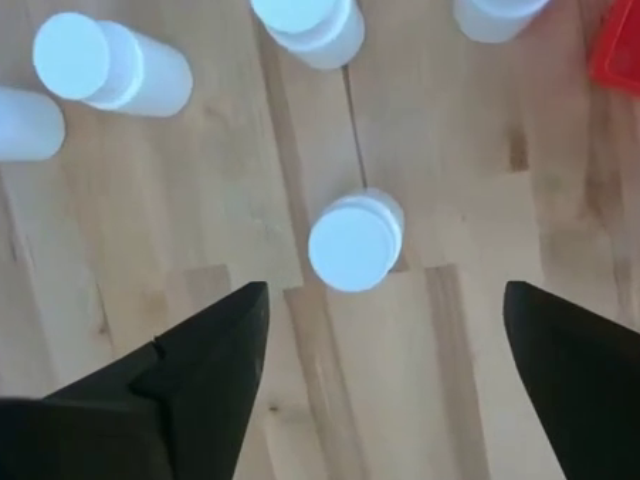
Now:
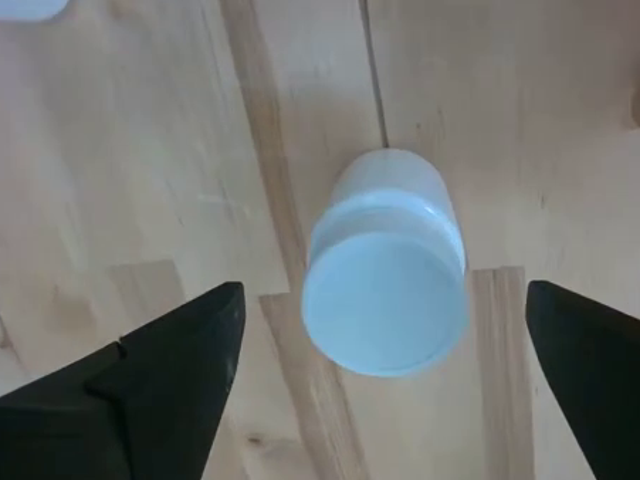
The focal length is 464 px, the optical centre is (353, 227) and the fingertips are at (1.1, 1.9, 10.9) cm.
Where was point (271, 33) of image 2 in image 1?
[297, 122]
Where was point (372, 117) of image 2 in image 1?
[356, 168]
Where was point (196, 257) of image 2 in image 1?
[242, 262]
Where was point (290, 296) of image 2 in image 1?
[303, 289]
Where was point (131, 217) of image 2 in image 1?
[202, 235]
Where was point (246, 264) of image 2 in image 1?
[274, 266]
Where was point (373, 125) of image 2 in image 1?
[357, 173]
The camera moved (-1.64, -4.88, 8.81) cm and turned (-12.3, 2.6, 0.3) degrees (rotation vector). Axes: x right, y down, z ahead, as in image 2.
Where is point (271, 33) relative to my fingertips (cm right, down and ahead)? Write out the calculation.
Same point in image 1: (297, 122)
Lens distortion: small, but the shift is too small to rely on once the turn is undone
Depth by eye ≈ 14.7 cm
Right of the camera = (x - centre x) * depth / focal length = (271 - 353) * 14.7 / 464 = -2.6 cm
Down from the camera = (y - centre y) * depth / focal length = (33 - 227) * 14.7 / 464 = -6.1 cm
From the fingertips = (right, down, depth) - fingertips = (-2.6, -6.1, 14.7) - (1.1, 1.9, 10.9) = (-3.7, -8.0, 3.8) cm
Between the fingers? no
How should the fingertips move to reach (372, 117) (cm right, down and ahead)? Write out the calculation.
Same point in image 1: (356, 168)
Lens distortion: small
Corrected for the turn = (356, 168) rotated by (12.3, -2.6, -0.3) degrees = (334, 62)
Shift in y = 62 - 117 = -55 px
Pixels from centre = 62 - 227 = -165 px
Depth = (focal length * move down - pixels from centre * move ahead) / shift = (464 * (-4.88) - (-165) * 8.81) / (-55) = (-2264.32 - (-1453.65)) / (-55) = -810.67 / (-55) = 14.7 cm
Right of the camera = (x - centre x) * depth / focal length = (372 - 353) * 14.7 / 464 = 0.6 cm
Down from the camera = (y - centre y) * depth / focal length = (117 - 227) * 14.7 / 464 = -3.5 cm
From the fingertips = (right, down, depth) - fingertips = (0.6, -3.5, 14.7) - (1.1, 1.9, 10.9) = (-0.5, -5.4, 3.8) cm
Between the fingers? no
